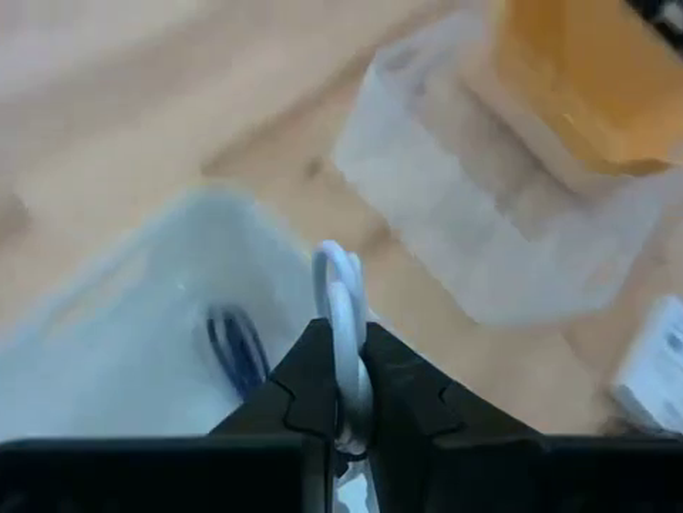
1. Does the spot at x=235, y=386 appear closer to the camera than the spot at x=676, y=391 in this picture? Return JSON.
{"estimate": true}
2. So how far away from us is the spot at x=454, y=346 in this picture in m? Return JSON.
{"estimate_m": 0.318}
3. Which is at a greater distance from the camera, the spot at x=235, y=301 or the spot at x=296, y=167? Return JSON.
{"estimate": "spot at x=296, y=167"}
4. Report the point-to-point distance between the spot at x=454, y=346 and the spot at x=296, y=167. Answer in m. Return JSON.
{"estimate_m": 0.164}
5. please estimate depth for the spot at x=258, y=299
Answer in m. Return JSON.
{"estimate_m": 0.274}
